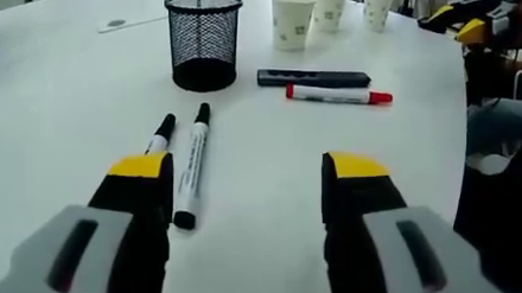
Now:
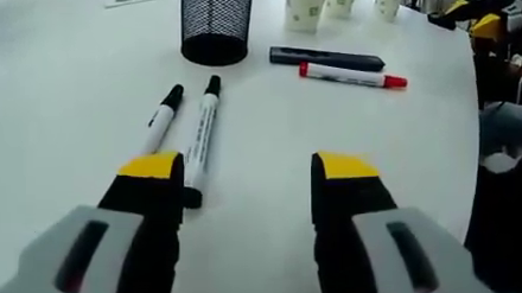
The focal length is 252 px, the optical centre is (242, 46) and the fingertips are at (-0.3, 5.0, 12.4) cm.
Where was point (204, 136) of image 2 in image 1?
[195, 164]
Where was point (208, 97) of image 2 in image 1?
[198, 126]
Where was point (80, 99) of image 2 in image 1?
[79, 128]
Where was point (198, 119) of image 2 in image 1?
[189, 148]
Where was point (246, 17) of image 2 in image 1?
[233, 42]
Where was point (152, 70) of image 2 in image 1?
[145, 96]
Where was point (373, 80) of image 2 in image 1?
[358, 97]
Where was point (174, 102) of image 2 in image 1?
[167, 131]
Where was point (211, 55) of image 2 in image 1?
[201, 80]
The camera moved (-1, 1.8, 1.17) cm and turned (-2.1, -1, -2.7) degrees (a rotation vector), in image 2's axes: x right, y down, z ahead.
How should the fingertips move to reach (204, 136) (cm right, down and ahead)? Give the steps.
In image 1: (195, 164)
Lens distortion: too large to triangulate
Depth ≈ 16.7 cm
Right of the camera ≈ -2.7 cm
Down from the camera ≈ 6.3 cm
Offset = (right, down, depth) − fingertips = (-2.7, 6.3, 16.7) − (-0.3, 5.0, 12.4) = (-2.4, 1.3, 4.3) cm
Between the fingers? no
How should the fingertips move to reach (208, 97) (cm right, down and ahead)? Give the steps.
In image 1: (198, 126)
Lens distortion: too large to triangulate
Depth ≈ 20.1 cm
Right of the camera ≈ -2.8 cm
Down from the camera ≈ 4.2 cm
Offset = (right, down, depth) − fingertips = (-2.8, 4.2, 20.1) − (-0.3, 5.0, 12.4) = (-2.5, -0.8, 7.7) cm
Between the fingers? no
